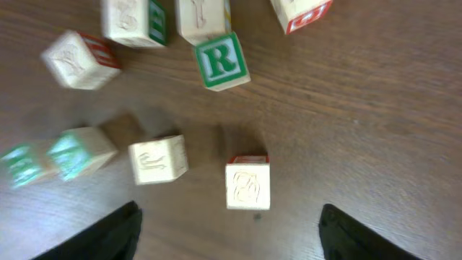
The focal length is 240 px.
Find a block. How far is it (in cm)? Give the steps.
Pixel: (247, 168)
Edges: (226, 183), (269, 183)
Apparent span = 269 − 226 = 43 px
True span ≈ 2.9 cm
Depth = focal length × true span / apparent span = 240 × 2.9 / 43 = 16.2 cm
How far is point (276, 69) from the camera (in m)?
0.177
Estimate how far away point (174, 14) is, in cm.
18.5
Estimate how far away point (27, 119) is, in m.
0.216
